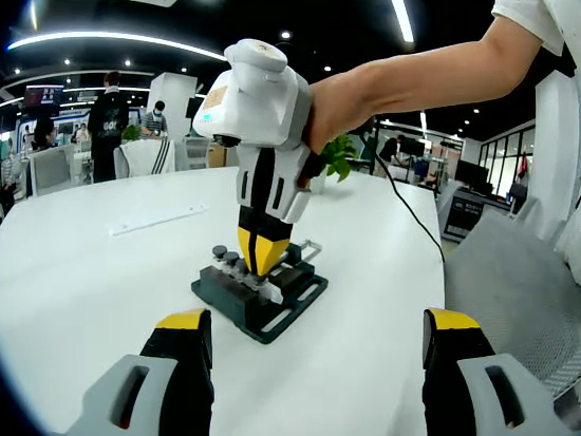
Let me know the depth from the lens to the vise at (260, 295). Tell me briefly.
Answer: The depth is 23.5 centimetres.
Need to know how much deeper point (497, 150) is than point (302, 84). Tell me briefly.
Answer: That's about 373.4 centimetres.
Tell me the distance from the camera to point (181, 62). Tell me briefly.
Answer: Approximately 410.8 centimetres.
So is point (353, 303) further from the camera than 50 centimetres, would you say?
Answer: no
